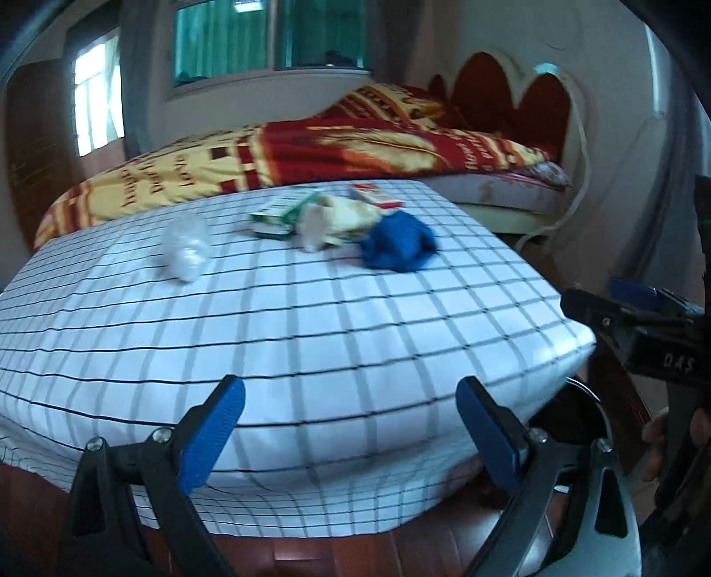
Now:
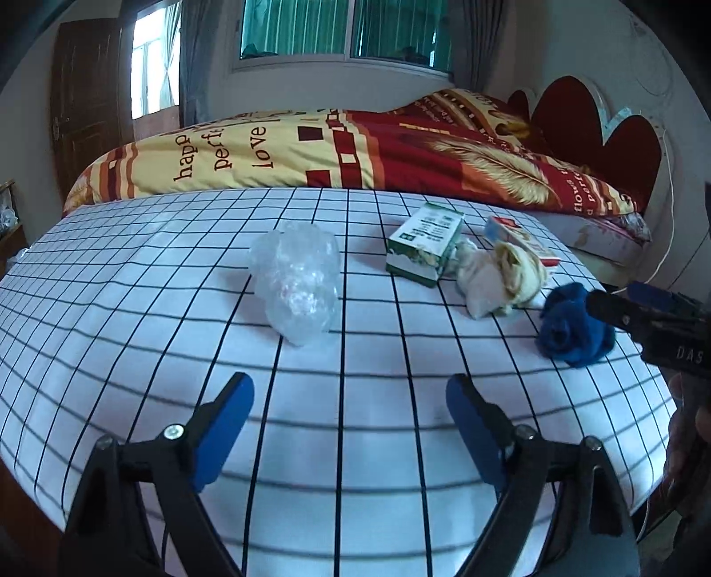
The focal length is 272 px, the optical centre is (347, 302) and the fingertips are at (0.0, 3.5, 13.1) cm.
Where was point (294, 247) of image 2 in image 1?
[183, 227]
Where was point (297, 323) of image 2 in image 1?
[182, 266]
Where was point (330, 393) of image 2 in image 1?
[198, 302]
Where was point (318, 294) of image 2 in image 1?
[195, 248]
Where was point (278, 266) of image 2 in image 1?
[172, 238]
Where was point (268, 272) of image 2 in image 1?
[169, 245]
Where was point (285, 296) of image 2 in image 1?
[176, 252]
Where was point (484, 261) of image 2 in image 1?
[311, 212]
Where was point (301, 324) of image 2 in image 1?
[184, 267]
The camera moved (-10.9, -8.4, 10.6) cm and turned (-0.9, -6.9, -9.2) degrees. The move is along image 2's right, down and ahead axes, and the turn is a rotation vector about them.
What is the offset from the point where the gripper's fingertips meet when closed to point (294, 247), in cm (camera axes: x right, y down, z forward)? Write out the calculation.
Same point in image 1: (183, 227)
Lens distortion: too large to triangulate
Depth by eye ≈ 18.7 cm
Right of the camera = (x - centre x) * depth / focal length = (294 - 347) * 18.7 / 272 = -3.6 cm
Down from the camera = (y - centre y) * depth / focal length = (247 - 302) * 18.7 / 272 = -3.8 cm
Offset = (right, down, depth) - fingertips = (-3.6, -3.8, 18.7) - (0.0, 3.5, 13.1) = (-3.6, -7.3, 5.6) cm
Between the fingers? no
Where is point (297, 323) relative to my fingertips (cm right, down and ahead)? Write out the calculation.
Same point in image 1: (182, 266)
Lens distortion: too large to triangulate
Depth by eye ≈ 17.4 cm
Right of the camera = (x - centre x) * depth / focal length = (297 - 347) * 17.4 / 272 = -3.2 cm
Down from the camera = (y - centre y) * depth / focal length = (323 - 302) * 17.4 / 272 = 1.3 cm
Offset = (right, down, depth) - fingertips = (-3.2, 1.3, 17.4) - (0.0, 3.5, 13.1) = (-3.2, -2.2, 4.3) cm
Between the fingers? no
